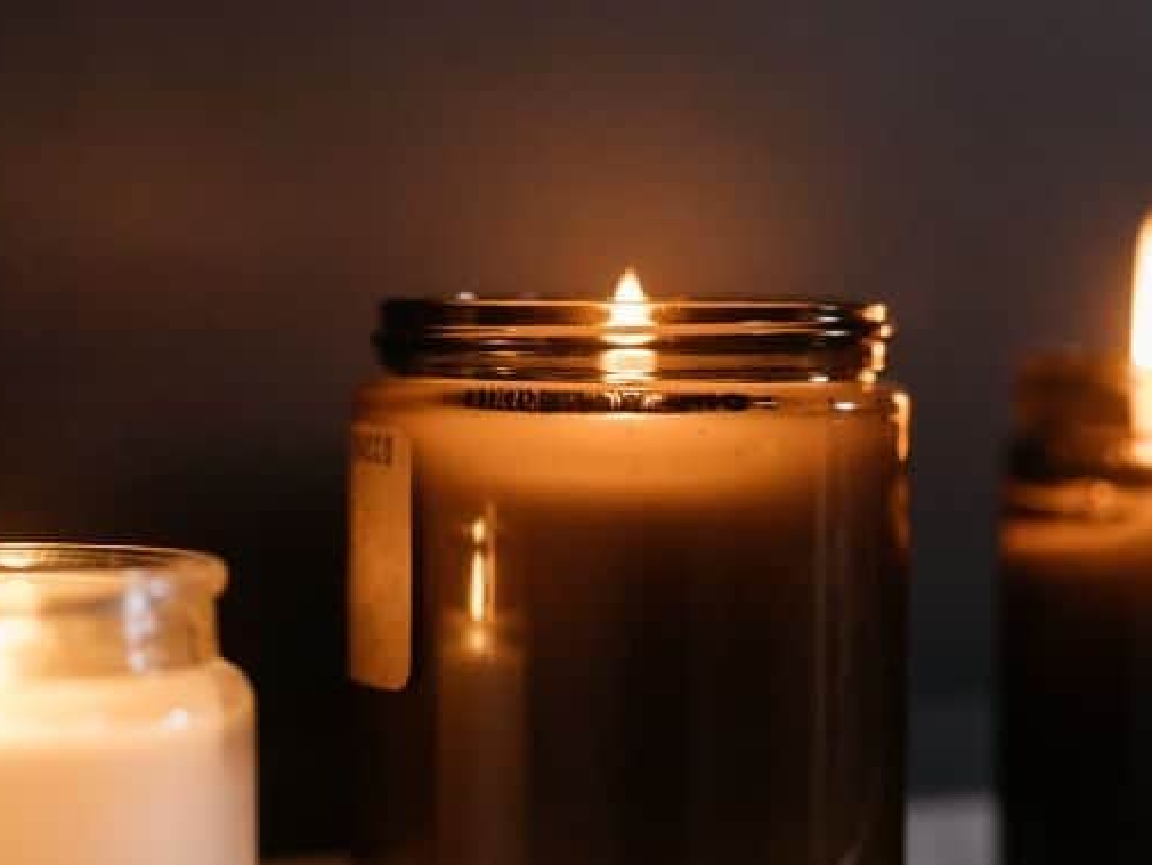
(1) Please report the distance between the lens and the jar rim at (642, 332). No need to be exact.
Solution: Around 430 mm
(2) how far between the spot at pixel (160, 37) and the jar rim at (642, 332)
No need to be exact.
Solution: Around 98 mm
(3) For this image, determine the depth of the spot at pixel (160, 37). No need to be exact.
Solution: Around 479 mm
